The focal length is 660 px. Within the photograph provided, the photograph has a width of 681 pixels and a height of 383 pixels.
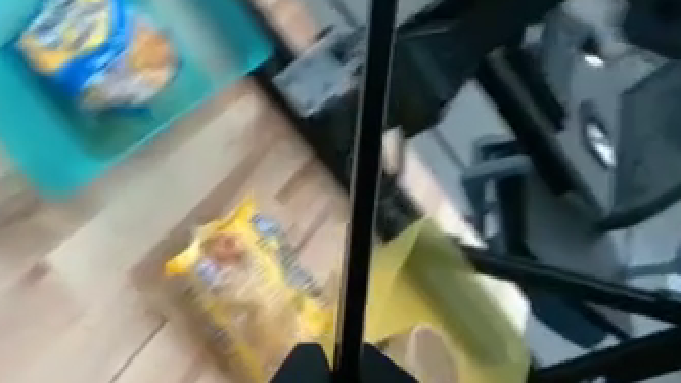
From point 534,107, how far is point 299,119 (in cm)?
54.2

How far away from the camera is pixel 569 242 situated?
6.377 ft

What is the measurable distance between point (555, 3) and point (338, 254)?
0.284 metres

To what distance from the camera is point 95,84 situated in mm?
463

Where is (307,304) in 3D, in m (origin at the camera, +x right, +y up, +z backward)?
(-0.027, -0.089, -0.520)

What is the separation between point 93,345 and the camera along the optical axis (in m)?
0.402

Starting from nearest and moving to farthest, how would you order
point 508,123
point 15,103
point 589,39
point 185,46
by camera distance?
point 15,103 < point 185,46 < point 508,123 < point 589,39

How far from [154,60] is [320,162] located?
0.233 m

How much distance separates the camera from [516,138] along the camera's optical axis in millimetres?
1120

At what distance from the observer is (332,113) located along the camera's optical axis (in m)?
0.704

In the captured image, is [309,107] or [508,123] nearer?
[309,107]

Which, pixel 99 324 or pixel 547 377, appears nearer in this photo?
pixel 99 324

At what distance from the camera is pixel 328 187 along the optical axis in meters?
0.682

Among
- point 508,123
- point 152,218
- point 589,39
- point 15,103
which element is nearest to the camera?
point 15,103

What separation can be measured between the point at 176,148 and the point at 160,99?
1.65 inches

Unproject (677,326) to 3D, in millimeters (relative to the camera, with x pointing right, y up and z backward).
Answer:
(318, -130, -651)

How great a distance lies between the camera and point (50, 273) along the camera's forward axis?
40.2 centimetres

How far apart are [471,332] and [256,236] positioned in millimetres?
313

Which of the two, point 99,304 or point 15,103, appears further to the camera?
point 99,304

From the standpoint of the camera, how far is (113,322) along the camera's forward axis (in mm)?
420

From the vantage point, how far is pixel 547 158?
1112mm

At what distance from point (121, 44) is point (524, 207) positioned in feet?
4.760

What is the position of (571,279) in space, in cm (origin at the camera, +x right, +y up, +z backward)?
(22.3, -8.7, -66.4)
